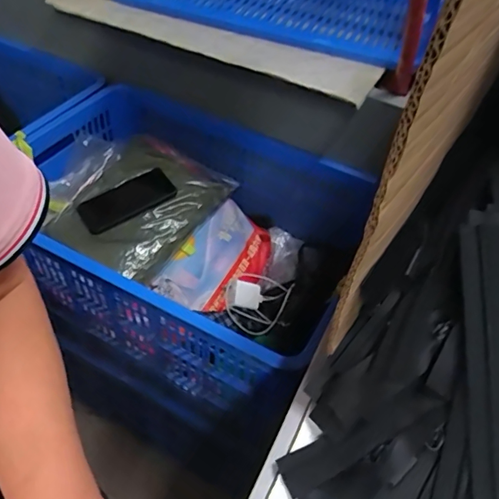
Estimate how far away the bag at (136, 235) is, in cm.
90.3
